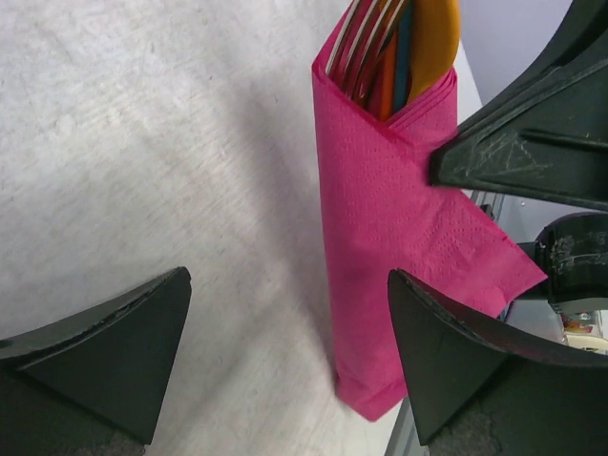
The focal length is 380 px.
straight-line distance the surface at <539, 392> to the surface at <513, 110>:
116 mm.
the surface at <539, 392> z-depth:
54 mm.
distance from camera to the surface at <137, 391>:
104 mm.
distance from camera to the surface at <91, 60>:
138 mm.
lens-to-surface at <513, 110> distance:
139 mm.
